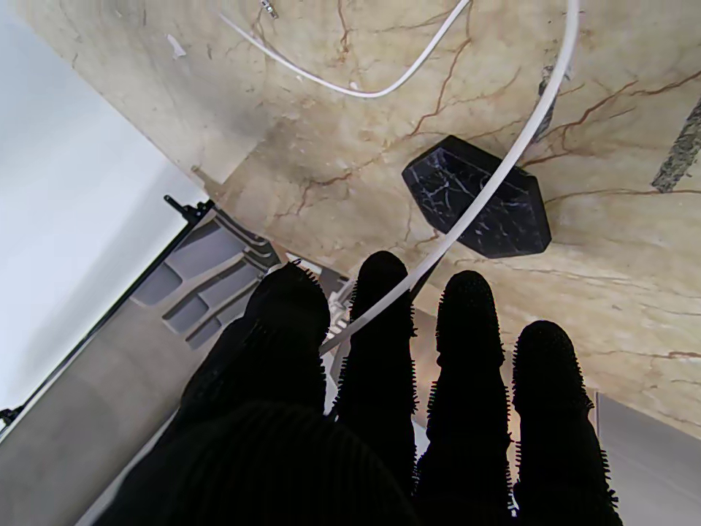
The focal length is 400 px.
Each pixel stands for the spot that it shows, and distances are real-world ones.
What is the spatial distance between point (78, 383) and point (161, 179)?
88.1 cm

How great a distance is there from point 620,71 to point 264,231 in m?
0.702

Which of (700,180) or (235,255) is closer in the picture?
(700,180)

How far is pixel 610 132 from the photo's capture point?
0.509 feet

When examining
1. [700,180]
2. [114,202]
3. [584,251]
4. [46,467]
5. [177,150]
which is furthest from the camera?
[114,202]

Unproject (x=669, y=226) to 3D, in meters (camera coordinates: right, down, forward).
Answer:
(0.144, -0.016, 0.172)

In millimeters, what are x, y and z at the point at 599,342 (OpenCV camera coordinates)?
(195, 62, 299)

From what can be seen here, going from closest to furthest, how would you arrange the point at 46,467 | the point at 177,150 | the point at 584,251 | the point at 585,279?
the point at 584,251 → the point at 585,279 → the point at 177,150 → the point at 46,467

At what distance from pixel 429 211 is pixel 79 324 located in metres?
1.638

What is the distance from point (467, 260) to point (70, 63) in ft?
2.254

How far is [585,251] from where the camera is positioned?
0.224 metres

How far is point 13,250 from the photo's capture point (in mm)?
1334

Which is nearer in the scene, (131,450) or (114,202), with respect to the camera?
(131,450)

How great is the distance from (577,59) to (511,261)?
0.167m

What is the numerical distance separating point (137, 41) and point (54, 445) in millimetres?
811

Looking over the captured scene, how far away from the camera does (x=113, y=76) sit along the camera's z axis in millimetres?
553

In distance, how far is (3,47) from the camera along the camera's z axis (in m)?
1.163

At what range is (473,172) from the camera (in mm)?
210

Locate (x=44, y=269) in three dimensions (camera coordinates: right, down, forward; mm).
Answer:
(-1033, 23, 1398)

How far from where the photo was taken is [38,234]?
136.1cm

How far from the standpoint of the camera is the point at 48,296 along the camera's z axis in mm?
1425

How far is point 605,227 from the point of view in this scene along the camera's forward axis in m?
0.198

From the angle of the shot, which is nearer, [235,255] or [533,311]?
[533,311]
